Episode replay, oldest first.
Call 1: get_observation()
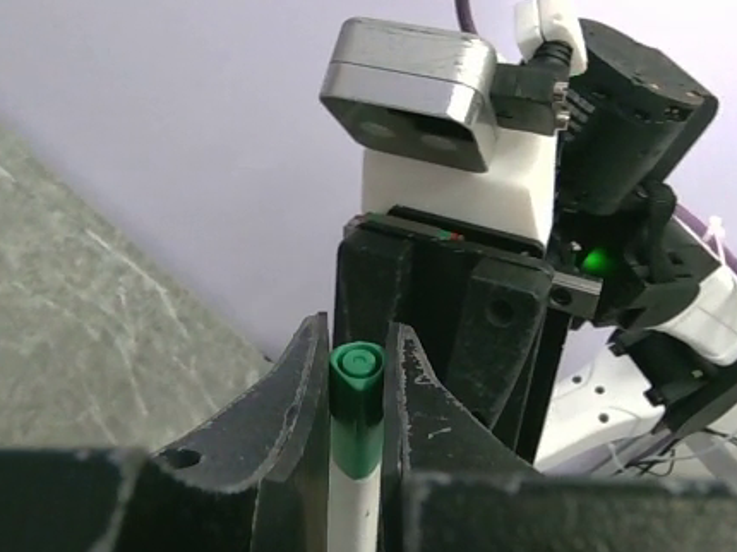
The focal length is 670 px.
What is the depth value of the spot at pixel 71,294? 617 mm
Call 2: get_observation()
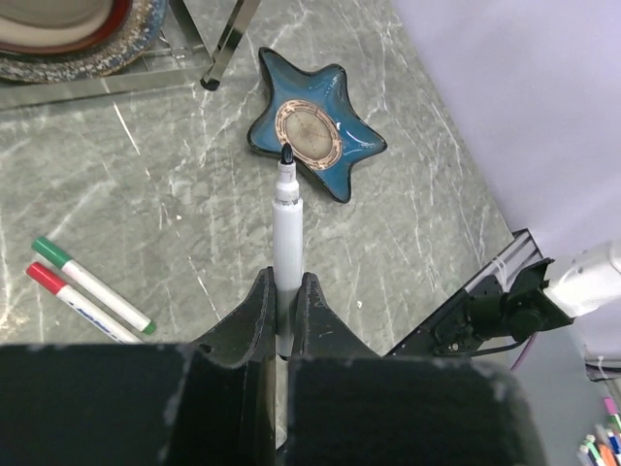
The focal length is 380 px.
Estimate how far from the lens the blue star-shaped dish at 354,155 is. 524 mm
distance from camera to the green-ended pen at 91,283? 326 mm
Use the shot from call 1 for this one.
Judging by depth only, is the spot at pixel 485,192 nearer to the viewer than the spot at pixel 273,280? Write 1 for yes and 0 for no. 1
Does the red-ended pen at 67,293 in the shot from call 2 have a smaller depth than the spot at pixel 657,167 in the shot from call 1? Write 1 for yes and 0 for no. 0
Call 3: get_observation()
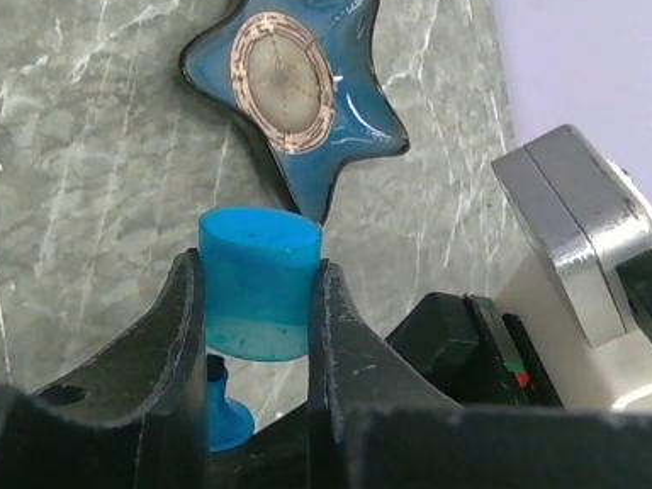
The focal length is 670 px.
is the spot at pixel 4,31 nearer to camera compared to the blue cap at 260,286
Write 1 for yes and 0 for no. 0
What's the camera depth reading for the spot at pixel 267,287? 132 mm
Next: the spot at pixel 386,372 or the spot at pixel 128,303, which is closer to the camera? the spot at pixel 386,372
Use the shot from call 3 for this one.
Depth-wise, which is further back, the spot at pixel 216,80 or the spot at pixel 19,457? the spot at pixel 216,80
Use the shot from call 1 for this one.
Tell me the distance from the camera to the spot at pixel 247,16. 693 mm
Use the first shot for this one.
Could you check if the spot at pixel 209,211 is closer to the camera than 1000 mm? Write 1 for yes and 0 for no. 1
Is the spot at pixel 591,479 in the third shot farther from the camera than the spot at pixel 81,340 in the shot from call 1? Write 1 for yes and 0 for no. 0
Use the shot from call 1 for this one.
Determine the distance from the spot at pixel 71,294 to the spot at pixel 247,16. 329 mm
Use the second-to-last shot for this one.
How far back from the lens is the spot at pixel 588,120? 634 mm
